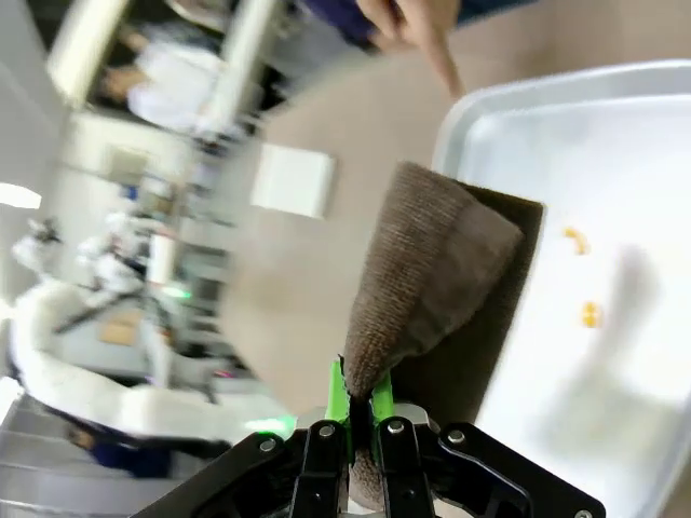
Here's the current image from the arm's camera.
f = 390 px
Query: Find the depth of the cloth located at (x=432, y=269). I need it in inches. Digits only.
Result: 4.6
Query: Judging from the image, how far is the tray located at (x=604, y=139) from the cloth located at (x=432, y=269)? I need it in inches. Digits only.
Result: 10.0
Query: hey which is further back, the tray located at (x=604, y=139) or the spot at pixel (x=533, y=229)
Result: tray located at (x=604, y=139)
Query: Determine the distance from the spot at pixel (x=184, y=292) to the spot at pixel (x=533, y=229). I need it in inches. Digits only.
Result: 86.9
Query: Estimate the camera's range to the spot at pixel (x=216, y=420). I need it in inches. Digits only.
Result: 32.3
